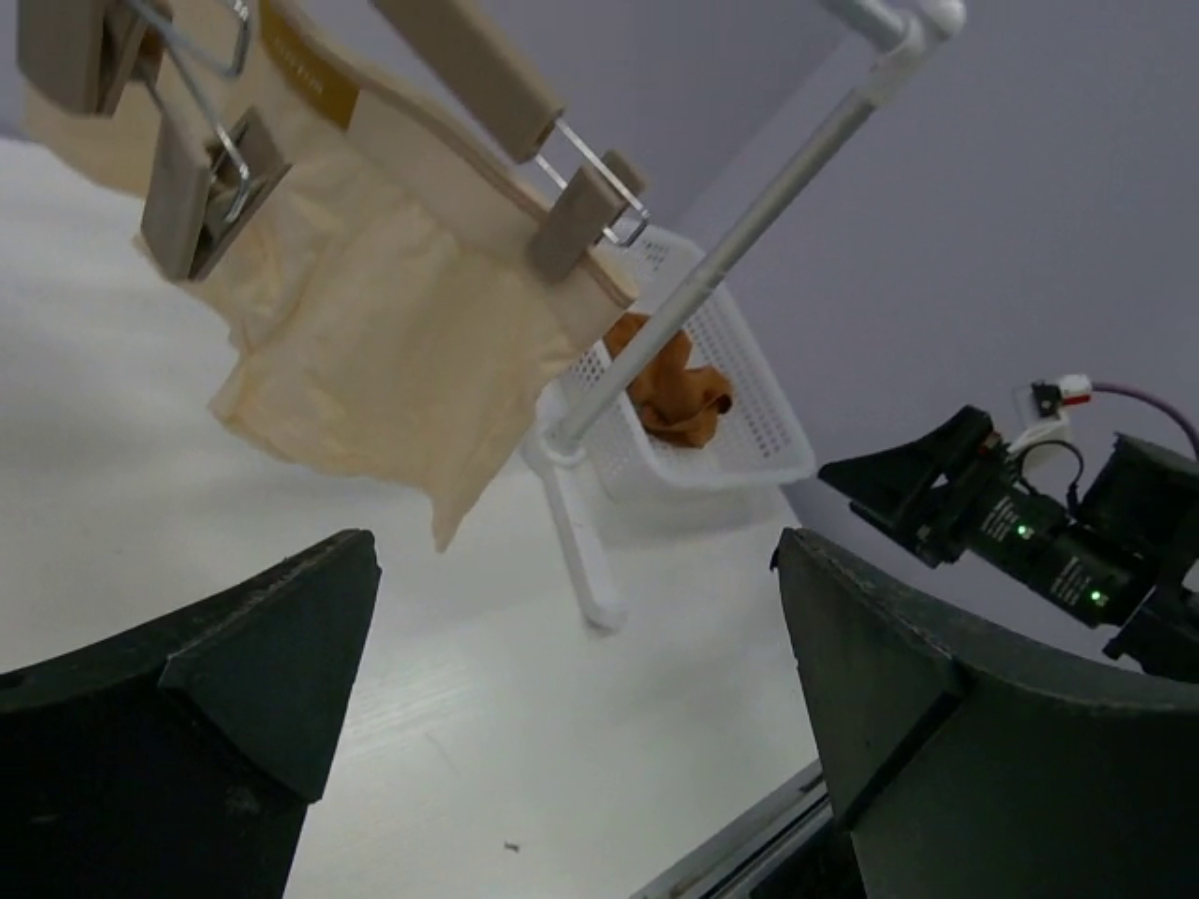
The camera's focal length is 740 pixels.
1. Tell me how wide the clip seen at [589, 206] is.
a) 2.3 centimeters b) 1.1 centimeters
a)
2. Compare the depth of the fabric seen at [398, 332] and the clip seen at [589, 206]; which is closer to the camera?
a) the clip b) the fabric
a)
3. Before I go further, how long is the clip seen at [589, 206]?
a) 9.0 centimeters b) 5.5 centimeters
b)
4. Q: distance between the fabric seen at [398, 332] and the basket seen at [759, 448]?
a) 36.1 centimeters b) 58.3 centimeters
b)
